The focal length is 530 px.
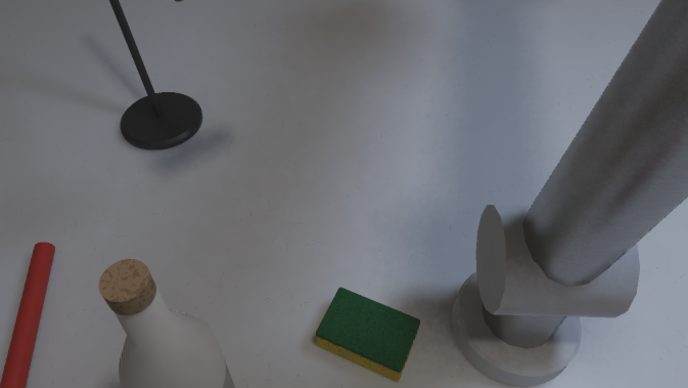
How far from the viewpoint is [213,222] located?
0.720 meters

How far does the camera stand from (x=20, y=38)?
1.000 meters

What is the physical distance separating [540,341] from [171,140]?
0.579m

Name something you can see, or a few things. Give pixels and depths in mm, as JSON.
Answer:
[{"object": "bottle", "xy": [172, 364], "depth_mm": 365}, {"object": "sponge", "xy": [368, 334], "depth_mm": 582}]

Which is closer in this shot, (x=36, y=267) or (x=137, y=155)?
(x=36, y=267)

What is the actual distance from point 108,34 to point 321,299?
2.352 feet

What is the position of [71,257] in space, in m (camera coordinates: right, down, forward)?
(-0.358, 0.083, 0.679)

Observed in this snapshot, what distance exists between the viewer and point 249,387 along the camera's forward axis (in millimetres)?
575

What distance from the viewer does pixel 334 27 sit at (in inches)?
40.77

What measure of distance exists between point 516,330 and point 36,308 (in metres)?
0.543

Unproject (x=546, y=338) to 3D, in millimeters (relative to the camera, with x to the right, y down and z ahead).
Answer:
(213, 152, 562)

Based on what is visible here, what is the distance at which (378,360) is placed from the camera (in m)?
0.563

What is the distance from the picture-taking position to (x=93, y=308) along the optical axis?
2.074ft

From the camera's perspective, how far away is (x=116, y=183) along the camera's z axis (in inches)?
30.02

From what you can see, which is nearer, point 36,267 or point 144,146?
point 36,267

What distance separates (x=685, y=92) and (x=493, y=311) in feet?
0.922

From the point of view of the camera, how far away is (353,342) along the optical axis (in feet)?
1.889
